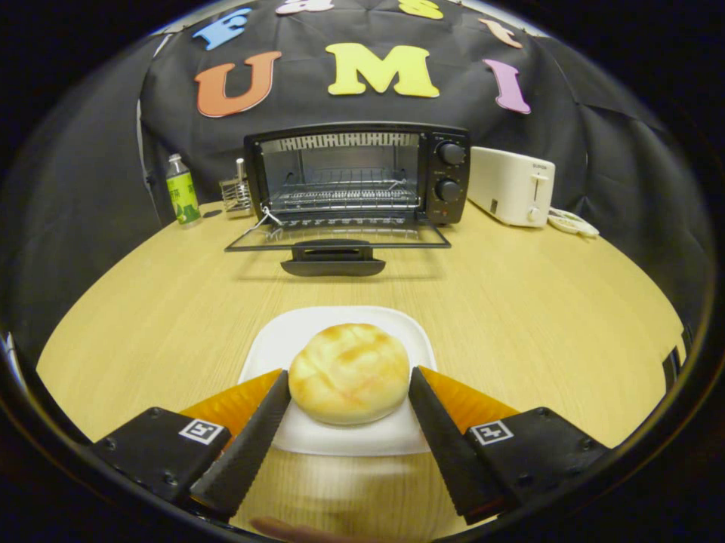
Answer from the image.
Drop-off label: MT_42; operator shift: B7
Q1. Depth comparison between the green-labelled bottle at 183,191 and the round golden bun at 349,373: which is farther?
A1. the green-labelled bottle

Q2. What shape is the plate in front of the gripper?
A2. The plate is square with rounded corners.

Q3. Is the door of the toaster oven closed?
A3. No, it's open.

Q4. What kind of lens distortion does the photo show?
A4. Curved fisheye distortion with dark edges.

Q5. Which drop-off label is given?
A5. The drop-off label is MT_42.

